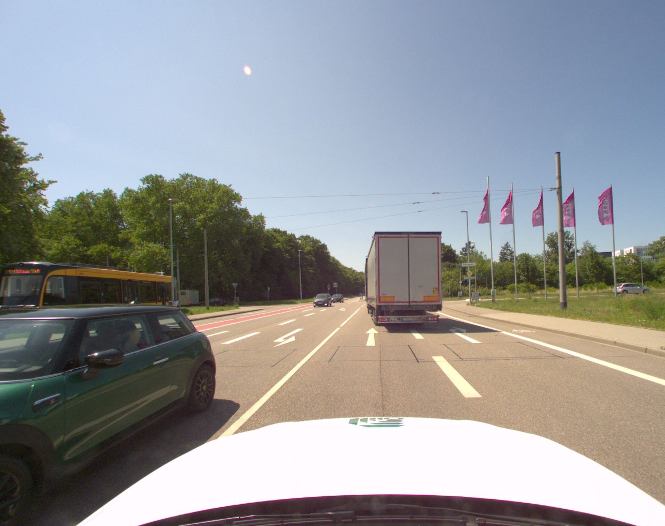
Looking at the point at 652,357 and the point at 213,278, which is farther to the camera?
the point at 213,278

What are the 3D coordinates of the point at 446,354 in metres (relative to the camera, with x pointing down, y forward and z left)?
(2.11, 7.56, -2.69)

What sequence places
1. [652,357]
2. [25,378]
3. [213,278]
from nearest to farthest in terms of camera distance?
[25,378]
[652,357]
[213,278]

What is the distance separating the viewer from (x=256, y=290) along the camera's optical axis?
64930 millimetres

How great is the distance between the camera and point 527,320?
46.0 feet

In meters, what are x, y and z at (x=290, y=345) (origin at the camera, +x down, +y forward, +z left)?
(2.39, 9.90, 1.17)

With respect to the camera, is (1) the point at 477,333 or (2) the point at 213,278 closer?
(1) the point at 477,333

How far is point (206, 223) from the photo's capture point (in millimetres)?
56857

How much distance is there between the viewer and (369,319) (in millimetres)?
18384

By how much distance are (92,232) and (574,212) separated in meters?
81.2

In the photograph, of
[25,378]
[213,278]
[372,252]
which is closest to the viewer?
[25,378]

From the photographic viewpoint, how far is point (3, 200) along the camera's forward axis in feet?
92.9

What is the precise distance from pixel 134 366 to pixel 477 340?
8.59 metres

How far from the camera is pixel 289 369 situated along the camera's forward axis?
6814 mm

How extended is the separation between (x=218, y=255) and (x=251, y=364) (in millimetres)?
56137

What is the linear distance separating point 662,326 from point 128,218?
233 ft

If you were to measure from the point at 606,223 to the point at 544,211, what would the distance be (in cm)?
714

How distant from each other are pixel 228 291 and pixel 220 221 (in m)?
13.1

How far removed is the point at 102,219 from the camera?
239 ft

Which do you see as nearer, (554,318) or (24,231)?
(554,318)

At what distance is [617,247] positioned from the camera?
3282 centimetres

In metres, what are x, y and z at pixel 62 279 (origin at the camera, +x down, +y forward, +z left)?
(0.91, 19.02, 13.63)

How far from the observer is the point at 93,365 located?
9.68ft
